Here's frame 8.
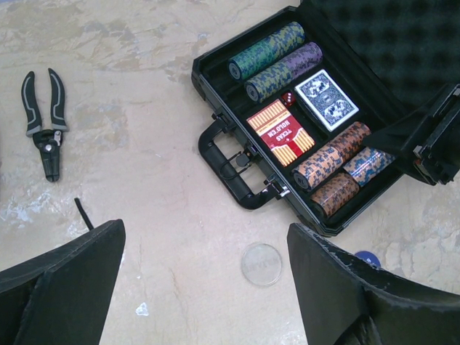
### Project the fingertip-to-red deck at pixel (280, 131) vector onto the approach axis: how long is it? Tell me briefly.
11.2 in or so.

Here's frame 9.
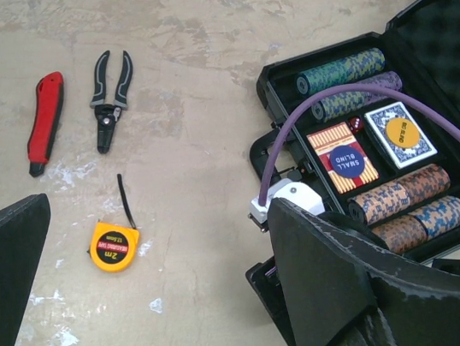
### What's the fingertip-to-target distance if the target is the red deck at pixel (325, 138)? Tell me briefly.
It measures 17.1 in.

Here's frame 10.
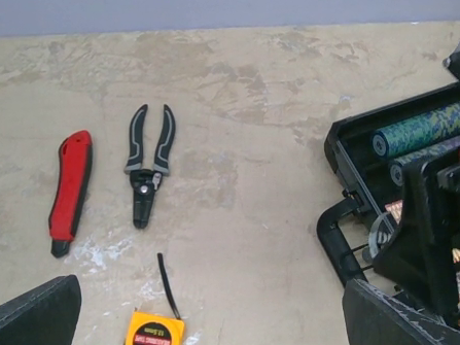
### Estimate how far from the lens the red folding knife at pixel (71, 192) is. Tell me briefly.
Close to 20.6 in.

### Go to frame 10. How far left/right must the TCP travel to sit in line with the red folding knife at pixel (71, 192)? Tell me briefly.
Estimate: 7.2 in to the left.

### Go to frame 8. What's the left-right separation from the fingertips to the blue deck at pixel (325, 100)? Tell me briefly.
I'd say 6.9 in to the right.

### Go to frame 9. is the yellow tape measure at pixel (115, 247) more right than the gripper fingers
No.

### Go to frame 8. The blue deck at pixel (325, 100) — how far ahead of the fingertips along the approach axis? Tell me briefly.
The blue deck at pixel (325, 100) is 13.6 in ahead.

